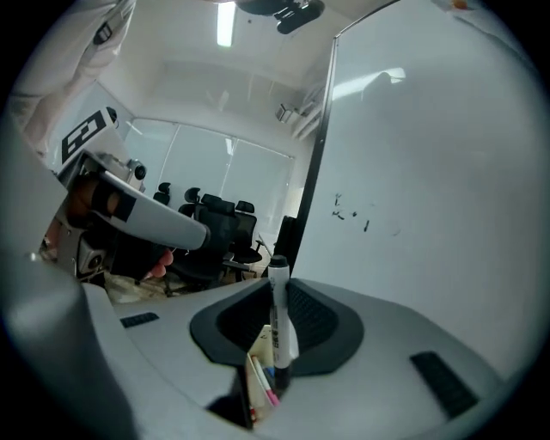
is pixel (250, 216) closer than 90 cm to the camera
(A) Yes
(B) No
(B)
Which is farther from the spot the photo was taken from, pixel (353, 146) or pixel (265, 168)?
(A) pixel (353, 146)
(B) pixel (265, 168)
(B)
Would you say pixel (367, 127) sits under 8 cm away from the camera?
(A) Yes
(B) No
(B)
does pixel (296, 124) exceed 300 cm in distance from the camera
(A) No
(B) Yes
(A)
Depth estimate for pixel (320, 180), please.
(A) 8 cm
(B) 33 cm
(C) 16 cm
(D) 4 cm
(C)
